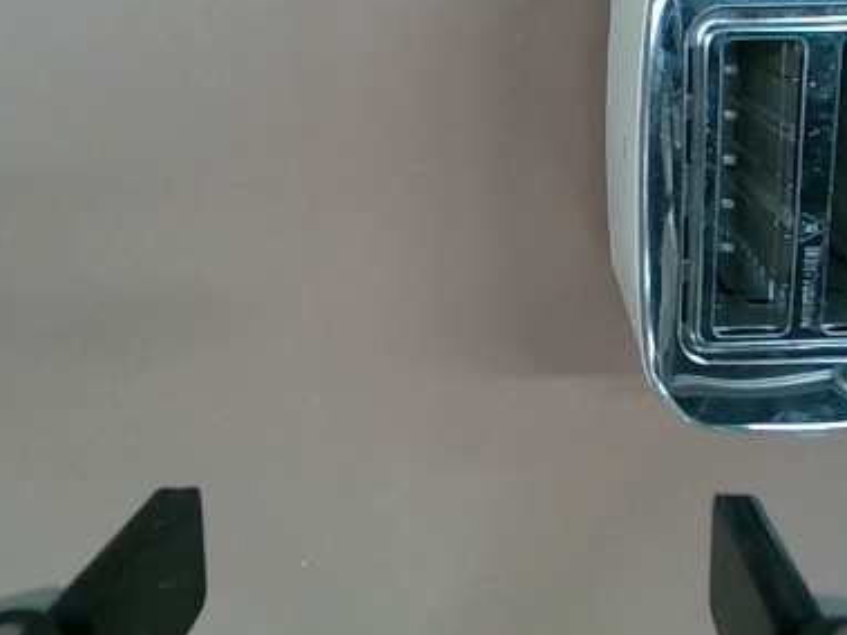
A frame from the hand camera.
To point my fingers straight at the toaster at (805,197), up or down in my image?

up

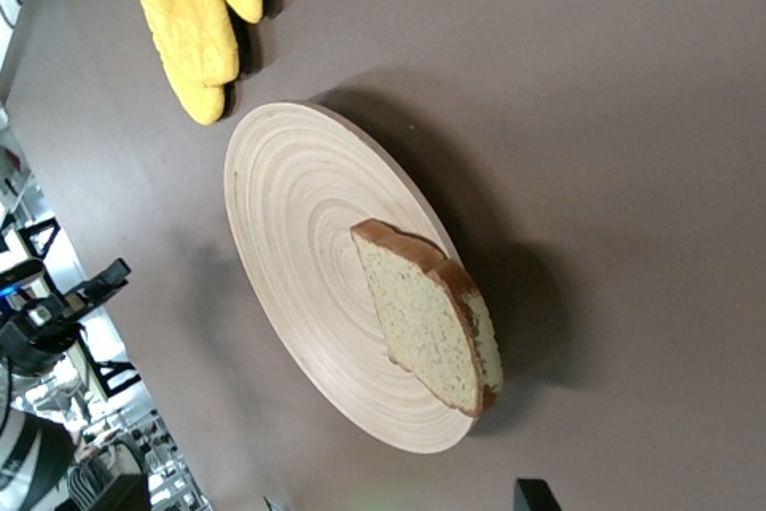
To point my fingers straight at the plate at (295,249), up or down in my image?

up

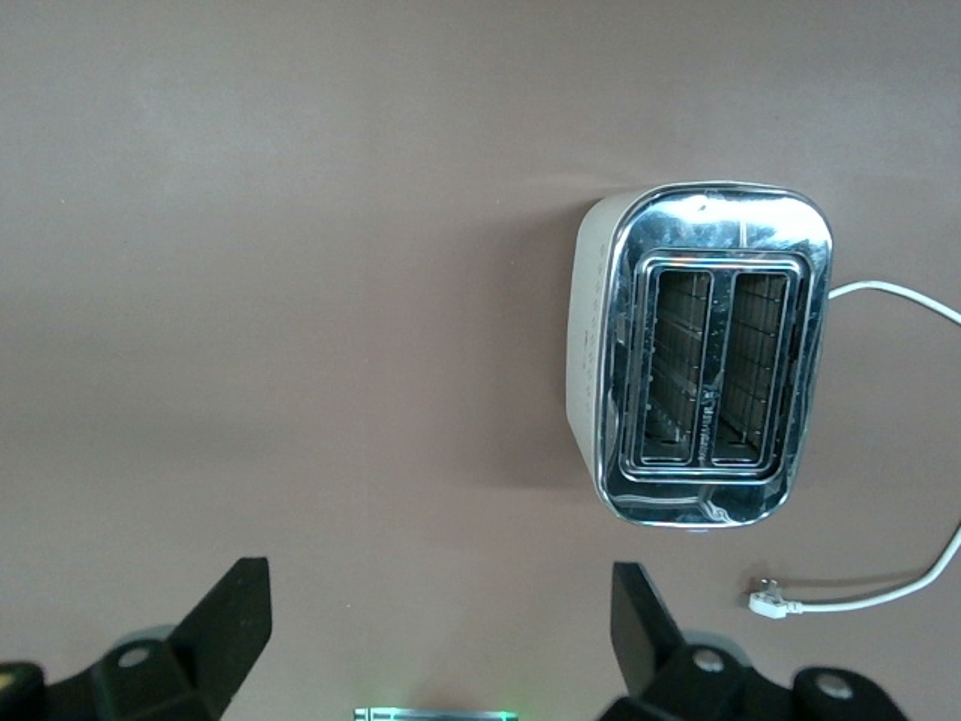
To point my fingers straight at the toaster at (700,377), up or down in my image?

up

